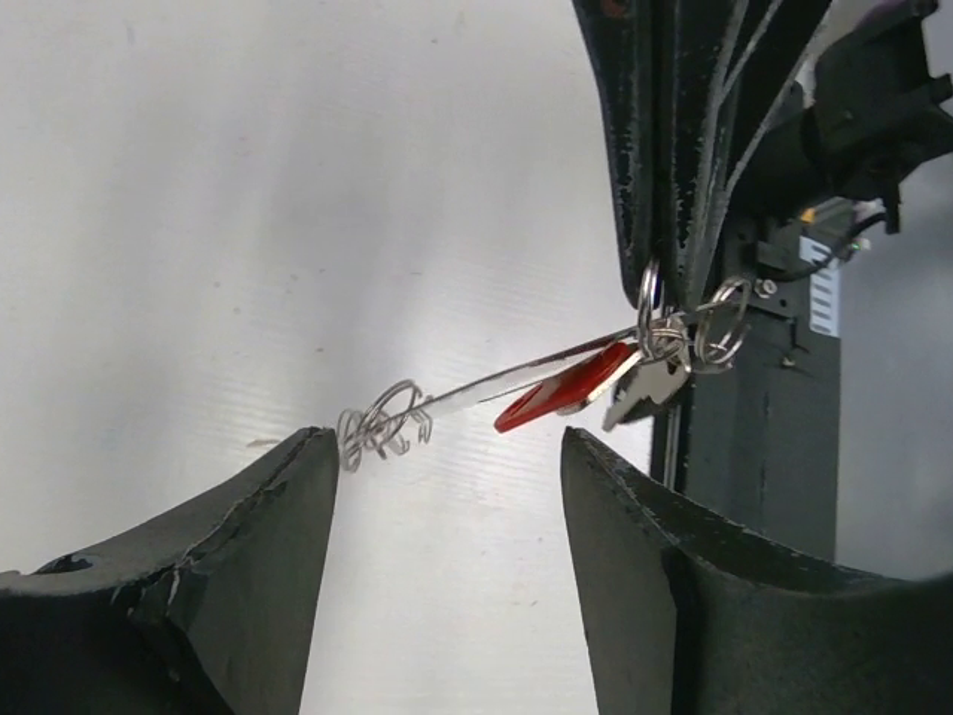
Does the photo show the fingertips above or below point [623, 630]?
above
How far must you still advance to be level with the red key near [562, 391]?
1.1 centimetres
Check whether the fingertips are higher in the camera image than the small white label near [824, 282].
no
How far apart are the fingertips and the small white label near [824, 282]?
44.5 centimetres
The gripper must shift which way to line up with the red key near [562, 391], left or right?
right
